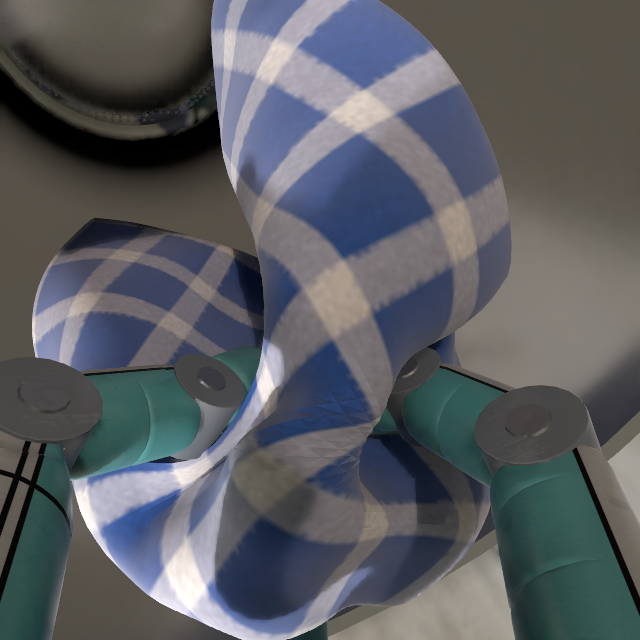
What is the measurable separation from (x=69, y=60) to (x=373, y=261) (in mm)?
856

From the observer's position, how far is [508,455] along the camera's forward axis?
0.245 feet

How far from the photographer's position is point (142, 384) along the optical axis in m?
0.089

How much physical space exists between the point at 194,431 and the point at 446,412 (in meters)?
0.048

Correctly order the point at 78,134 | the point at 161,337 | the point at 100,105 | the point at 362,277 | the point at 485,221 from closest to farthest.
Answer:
the point at 362,277 < the point at 485,221 < the point at 161,337 < the point at 78,134 < the point at 100,105

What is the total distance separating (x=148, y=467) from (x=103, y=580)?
18.8cm

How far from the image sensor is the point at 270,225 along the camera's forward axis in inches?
3.86

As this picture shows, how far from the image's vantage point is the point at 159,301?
167 millimetres

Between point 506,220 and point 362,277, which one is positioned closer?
point 362,277

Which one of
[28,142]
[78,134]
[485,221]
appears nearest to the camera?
[485,221]

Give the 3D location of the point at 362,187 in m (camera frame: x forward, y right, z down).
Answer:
(0.093, 0.008, -0.025)

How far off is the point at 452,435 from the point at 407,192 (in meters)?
0.047

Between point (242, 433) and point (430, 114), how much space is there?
0.267 feet

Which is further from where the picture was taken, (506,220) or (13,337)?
(13,337)

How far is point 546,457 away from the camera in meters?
0.071

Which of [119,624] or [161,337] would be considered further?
[119,624]

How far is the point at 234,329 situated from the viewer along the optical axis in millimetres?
180

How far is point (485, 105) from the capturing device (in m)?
0.320

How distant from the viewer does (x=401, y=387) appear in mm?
104

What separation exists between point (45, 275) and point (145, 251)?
3.8 centimetres

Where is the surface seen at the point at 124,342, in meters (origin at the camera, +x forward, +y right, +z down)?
(0.146, -0.058, 0.007)

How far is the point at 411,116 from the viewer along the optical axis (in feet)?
0.345

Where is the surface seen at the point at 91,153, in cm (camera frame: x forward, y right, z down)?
(68.6, -32.0, -23.3)
